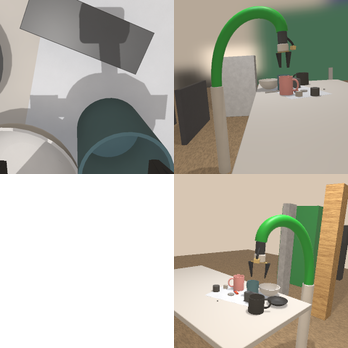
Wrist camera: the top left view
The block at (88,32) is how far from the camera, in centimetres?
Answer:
The camera is 17.5 centimetres from the block at (88,32).
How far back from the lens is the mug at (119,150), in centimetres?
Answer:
Estimated at 25.9 centimetres.
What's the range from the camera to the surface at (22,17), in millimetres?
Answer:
223 millimetres from the camera.
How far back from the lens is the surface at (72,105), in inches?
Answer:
Maybe 9.7 inches.
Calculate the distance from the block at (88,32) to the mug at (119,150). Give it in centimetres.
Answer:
~15.1 centimetres
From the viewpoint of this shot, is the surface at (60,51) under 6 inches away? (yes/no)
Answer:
no
